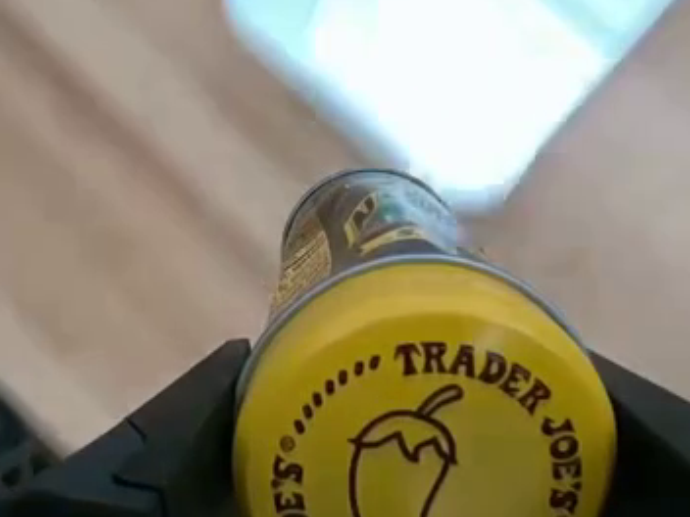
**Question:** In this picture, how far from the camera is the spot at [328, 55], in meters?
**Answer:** Roughly 0.315 m from the viewpoint.

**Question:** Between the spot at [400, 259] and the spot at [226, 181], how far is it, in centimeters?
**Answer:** Straight line: 27.3 cm.

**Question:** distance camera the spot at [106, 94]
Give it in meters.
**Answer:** Somewhere near 0.350 m.

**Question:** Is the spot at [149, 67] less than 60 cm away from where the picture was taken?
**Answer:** yes

